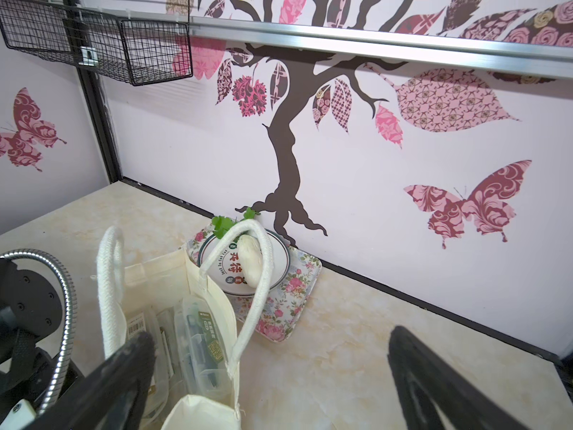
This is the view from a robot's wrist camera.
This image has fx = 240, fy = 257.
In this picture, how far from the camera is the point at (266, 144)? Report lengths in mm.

550 mm

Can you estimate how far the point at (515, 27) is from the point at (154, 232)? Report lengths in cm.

73.6 cm

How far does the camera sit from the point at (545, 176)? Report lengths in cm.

40.9 cm

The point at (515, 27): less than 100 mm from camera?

nope

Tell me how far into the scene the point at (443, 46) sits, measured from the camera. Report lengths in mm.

343 mm

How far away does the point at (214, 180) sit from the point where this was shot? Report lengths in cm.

64.9 cm

